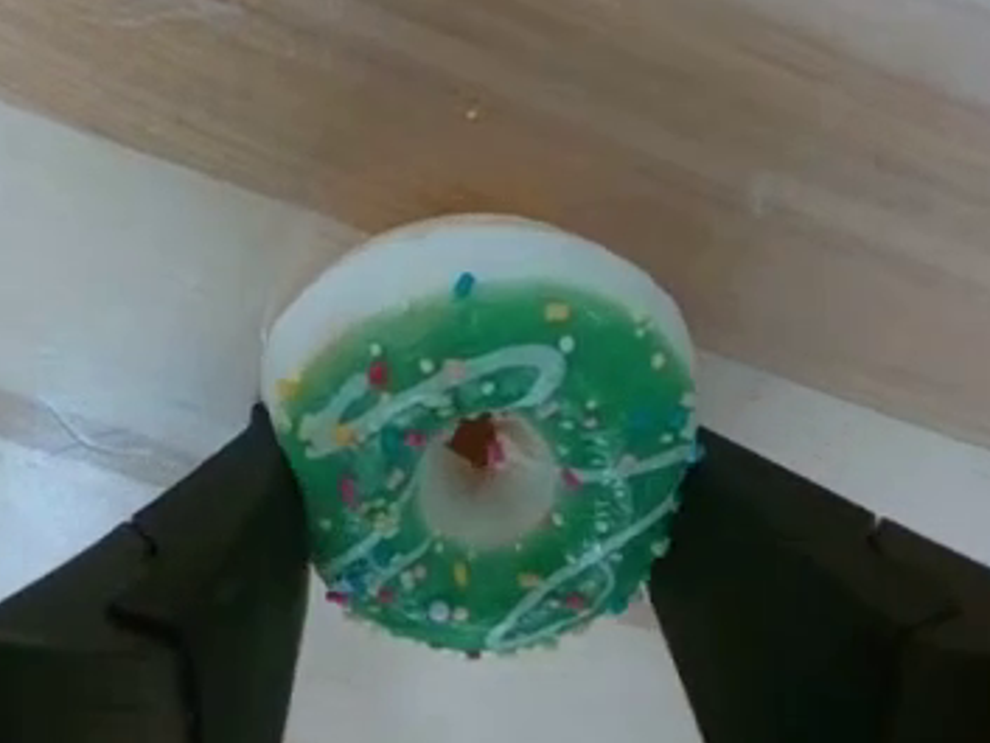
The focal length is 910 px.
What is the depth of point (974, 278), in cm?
9.8
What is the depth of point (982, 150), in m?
0.09
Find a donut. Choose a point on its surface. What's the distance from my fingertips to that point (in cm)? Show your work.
Where the fingertips would meet: pixel (478, 439), depth ≈ 10.9 cm
Donut: pixel (478, 357), depth ≈ 8.2 cm
Forward = object depth - fingertip depth = 8.2 - 10.9 = -2.7 cm
Right of the fingertips ≈ -0.3 cm
Down from the fingertips ≈ -1.2 cm
Distance = sqrt(forward^2 + right^2 + down^2) = sqrt((-2.7)^2 + (-0.3)^2 + (-1.2)^2) = 3.0 cm
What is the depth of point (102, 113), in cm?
9.0
